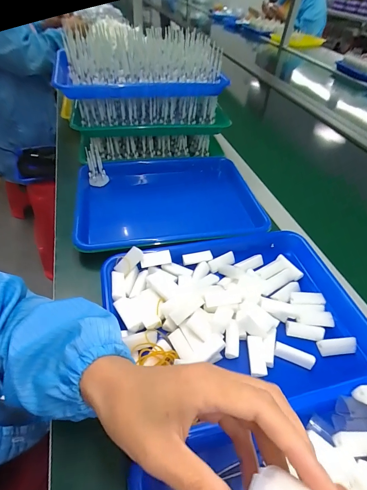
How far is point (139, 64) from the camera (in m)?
0.503
